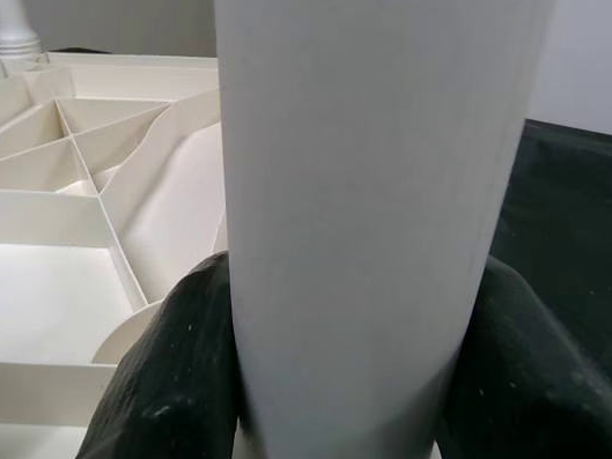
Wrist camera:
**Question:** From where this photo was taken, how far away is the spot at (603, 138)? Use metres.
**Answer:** ~0.432 metres

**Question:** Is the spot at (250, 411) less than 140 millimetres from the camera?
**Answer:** yep

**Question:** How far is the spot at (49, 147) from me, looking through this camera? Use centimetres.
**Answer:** ~29.6 centimetres

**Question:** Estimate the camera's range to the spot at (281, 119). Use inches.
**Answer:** ~2.1 inches

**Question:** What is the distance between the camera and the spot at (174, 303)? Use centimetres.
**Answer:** ~6.7 centimetres

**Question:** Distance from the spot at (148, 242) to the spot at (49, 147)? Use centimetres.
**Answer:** ~12.1 centimetres

